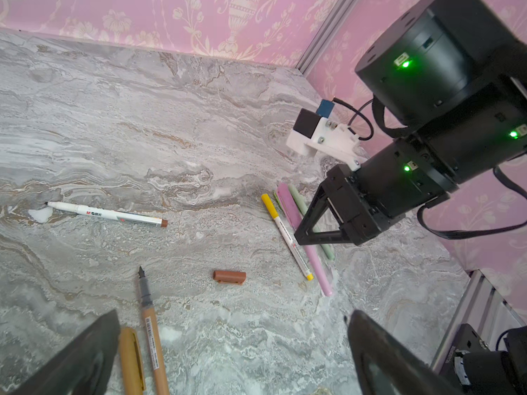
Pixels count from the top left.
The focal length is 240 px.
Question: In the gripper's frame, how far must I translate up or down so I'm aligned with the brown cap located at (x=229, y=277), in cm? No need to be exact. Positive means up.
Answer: -14

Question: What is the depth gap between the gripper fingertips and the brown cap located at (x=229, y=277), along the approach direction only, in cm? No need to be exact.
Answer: 16

